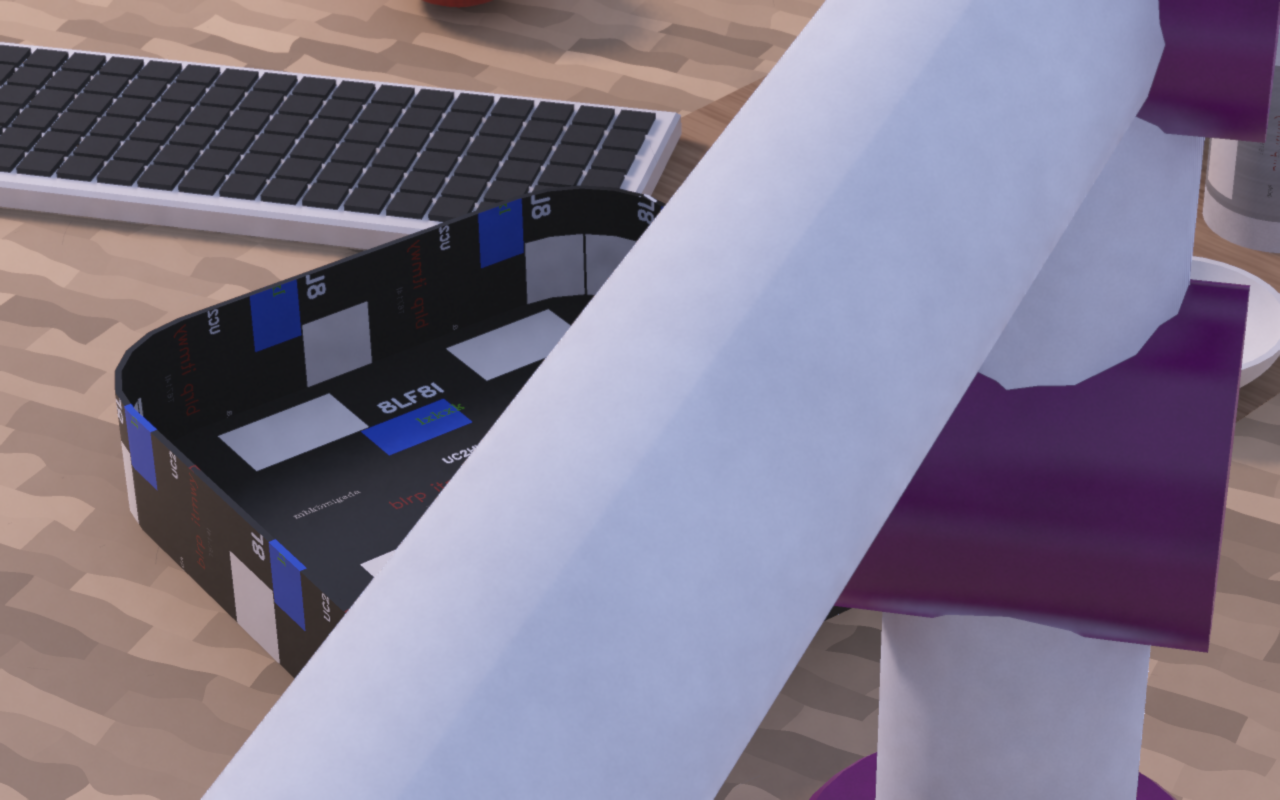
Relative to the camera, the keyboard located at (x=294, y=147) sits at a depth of one hundred thirty-seven centimetres.
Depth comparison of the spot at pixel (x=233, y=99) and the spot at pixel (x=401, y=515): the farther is the spot at pixel (x=233, y=99).
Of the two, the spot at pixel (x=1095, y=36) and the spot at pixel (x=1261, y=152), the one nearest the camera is the spot at pixel (x=1095, y=36).
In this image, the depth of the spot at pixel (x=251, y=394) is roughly one hundred twenty-one centimetres.
